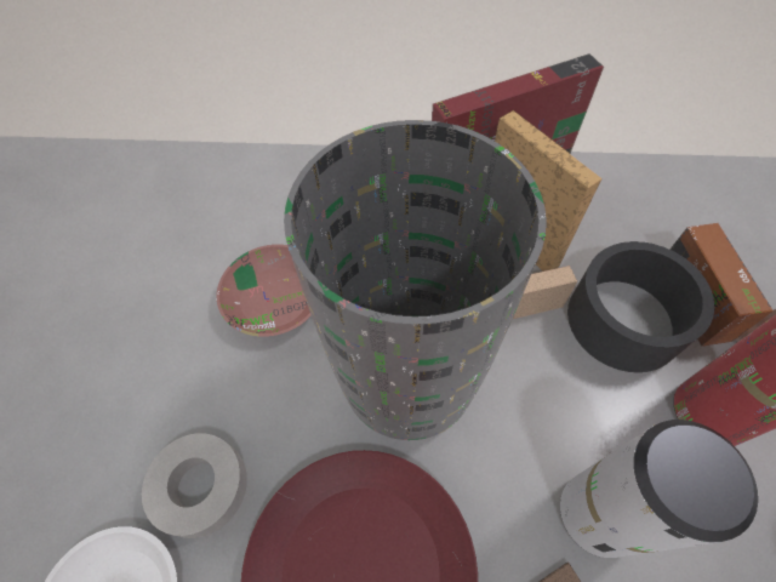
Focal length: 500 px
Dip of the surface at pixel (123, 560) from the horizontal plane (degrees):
0
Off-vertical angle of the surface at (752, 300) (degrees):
90
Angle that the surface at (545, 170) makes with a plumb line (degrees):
0
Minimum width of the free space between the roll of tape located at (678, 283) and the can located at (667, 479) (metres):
0.084
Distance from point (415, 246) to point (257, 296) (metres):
0.163
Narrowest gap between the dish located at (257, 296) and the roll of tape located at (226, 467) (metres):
0.080
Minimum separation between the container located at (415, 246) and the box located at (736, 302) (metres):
0.179
